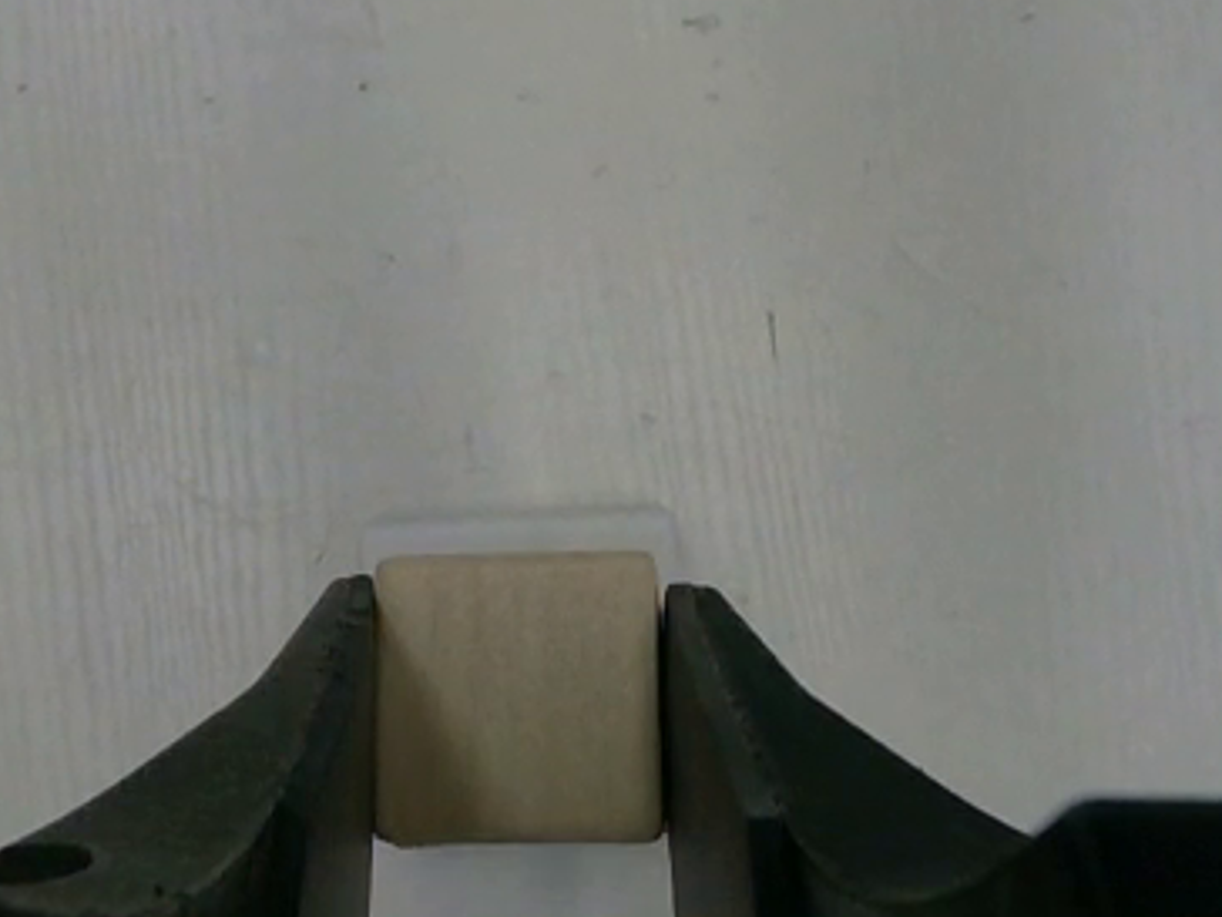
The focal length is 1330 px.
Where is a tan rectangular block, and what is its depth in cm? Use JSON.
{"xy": [515, 656], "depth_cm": 13.3}
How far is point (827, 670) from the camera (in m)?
0.258
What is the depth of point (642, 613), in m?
0.135
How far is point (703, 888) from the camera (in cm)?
11.0
